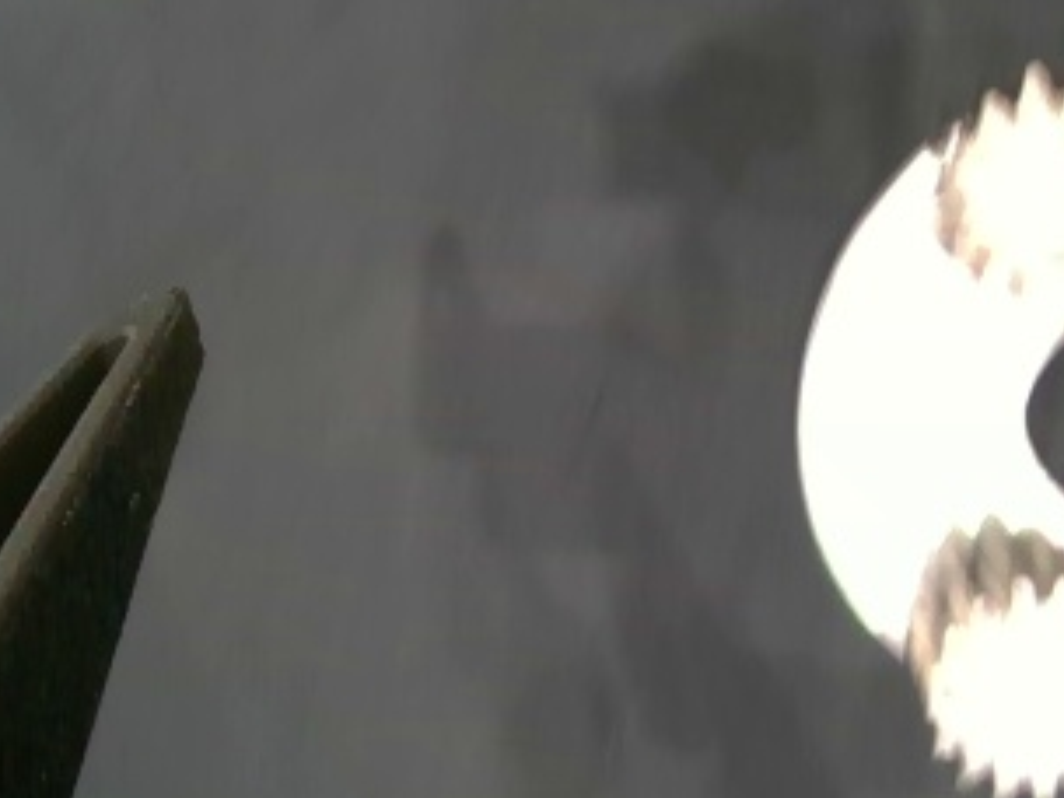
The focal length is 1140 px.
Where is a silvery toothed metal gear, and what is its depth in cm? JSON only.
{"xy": [1020, 649], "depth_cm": 20.3}
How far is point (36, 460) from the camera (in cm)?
9.9
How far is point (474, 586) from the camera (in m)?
0.256
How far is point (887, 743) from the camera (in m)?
0.254
